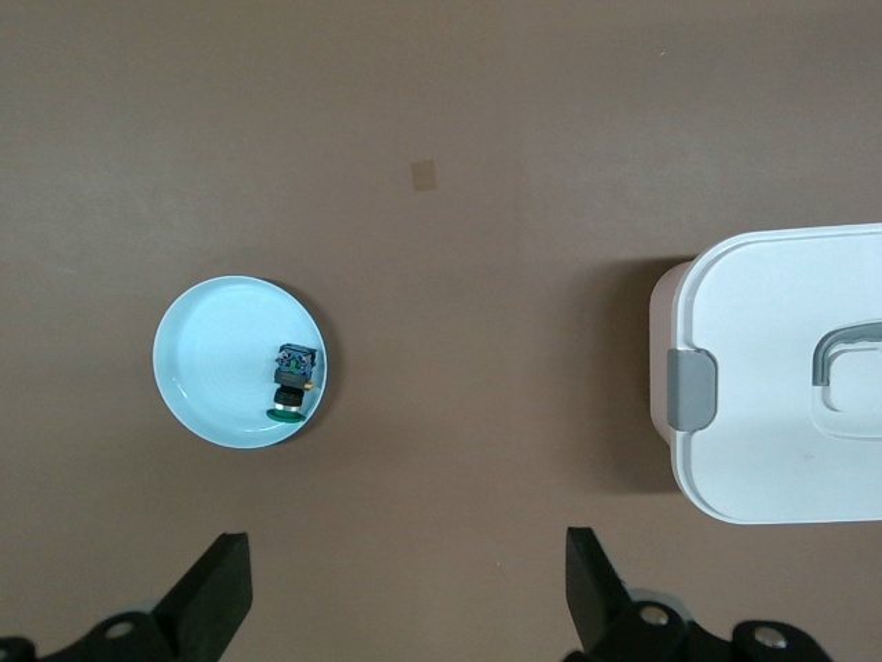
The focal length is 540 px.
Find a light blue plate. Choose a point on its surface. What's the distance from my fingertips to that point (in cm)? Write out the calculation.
Where the fingertips would meet: pixel (411, 539), depth ≈ 16.4 cm
Light blue plate: pixel (222, 334), depth ≈ 57.5 cm
Forward = object depth - fingertip depth = 57.5 - 16.4 = 41.1 cm
Right of the fingertips ≈ -23.0 cm
Down from the fingertips ≈ -6.5 cm
Total distance = √(forward² + right² + down²) = √(41.1² + (-23.0)² + (-6.5)²) = 47.5 cm
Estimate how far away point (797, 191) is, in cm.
54.2
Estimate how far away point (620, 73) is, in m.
0.530
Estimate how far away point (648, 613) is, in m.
0.104
